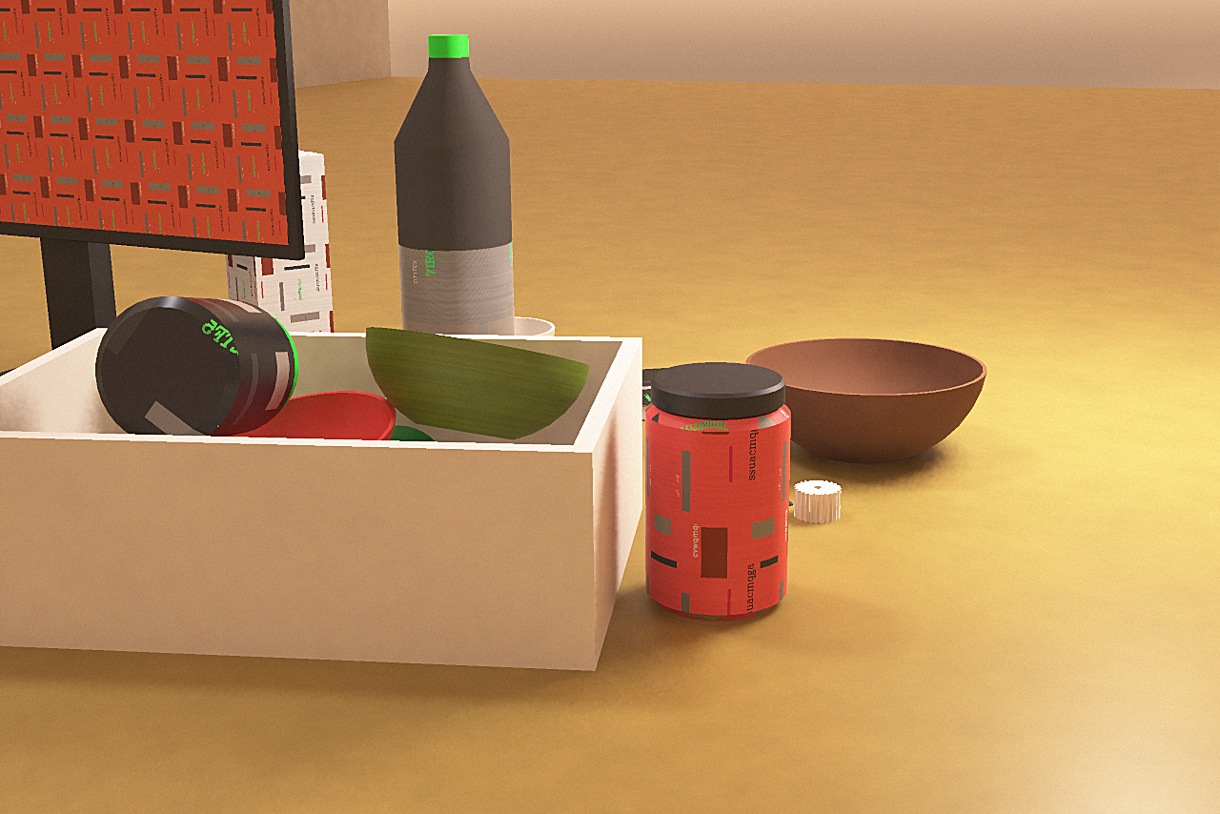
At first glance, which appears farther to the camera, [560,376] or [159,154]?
[159,154]

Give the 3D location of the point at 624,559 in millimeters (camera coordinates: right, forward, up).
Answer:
(9, 947, -94)

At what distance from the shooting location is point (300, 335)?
1.04 m

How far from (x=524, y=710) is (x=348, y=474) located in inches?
5.97

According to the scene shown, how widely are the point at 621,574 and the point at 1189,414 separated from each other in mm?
589

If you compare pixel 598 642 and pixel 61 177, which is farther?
pixel 61 177

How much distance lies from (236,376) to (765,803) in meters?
0.38

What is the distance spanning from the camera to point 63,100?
49.70 inches

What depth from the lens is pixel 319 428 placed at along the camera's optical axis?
0.98 metres

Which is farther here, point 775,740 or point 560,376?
point 560,376

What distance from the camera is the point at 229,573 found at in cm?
81.9

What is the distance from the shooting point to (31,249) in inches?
83.63

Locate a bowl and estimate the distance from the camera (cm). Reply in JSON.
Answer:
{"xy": [873, 416], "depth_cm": 109.2}

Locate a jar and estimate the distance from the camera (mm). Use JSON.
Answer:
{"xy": [194, 367], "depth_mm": 845}

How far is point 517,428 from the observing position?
36.49 inches

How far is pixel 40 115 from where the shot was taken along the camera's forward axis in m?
1.28

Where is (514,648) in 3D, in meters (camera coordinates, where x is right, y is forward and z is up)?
(-0.050, 0.811, -0.127)

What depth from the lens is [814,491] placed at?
1.03 meters

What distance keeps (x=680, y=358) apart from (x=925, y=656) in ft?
2.24
